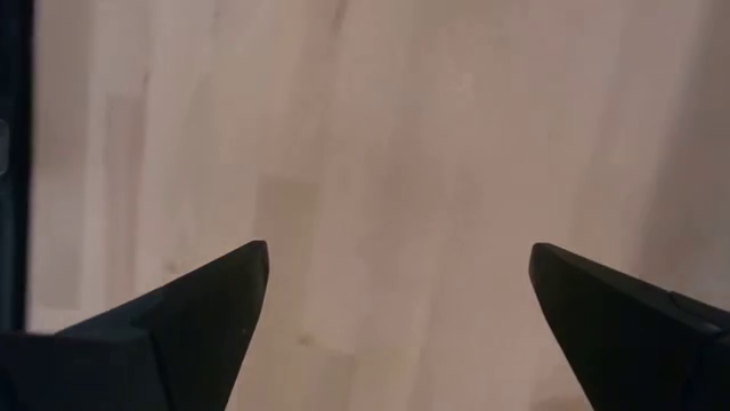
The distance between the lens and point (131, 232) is 30.0 centimeters.
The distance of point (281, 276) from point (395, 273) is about 9.0 centimeters.
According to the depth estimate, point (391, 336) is 29.4 centimeters from the camera.
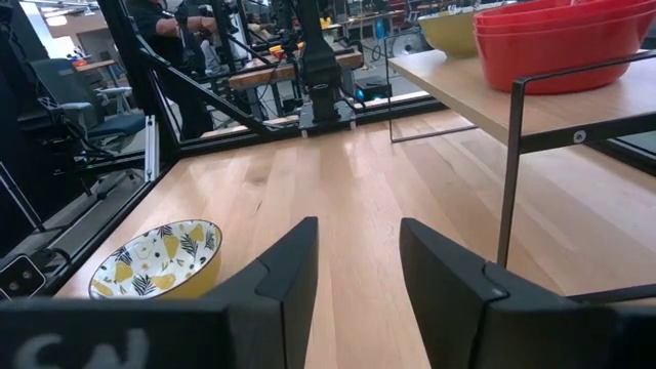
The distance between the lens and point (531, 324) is 4.9 centimeters.
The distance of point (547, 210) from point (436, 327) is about 35.6 centimeters.
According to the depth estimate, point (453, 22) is 42.3 centimeters from the camera.
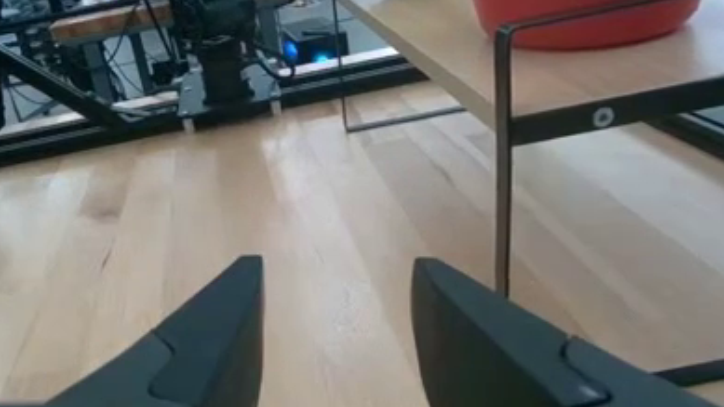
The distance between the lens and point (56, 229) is 52.7 centimeters.
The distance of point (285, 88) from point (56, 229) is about 33.9 centimeters.
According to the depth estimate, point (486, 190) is 49.4 centimeters from the camera.
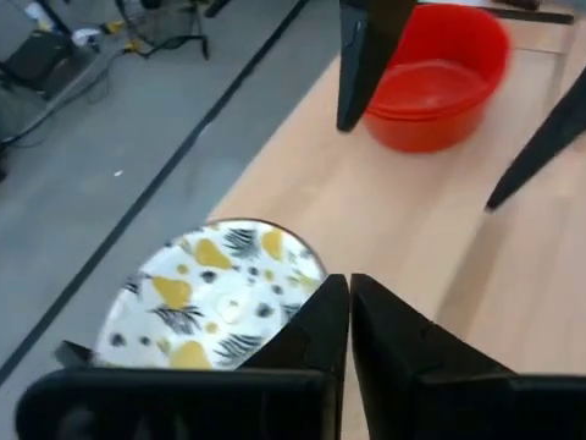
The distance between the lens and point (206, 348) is 21.8 centimeters.
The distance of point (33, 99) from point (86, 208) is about 125.0 centimeters.
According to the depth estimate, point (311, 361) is 6.0 centimeters from the camera.
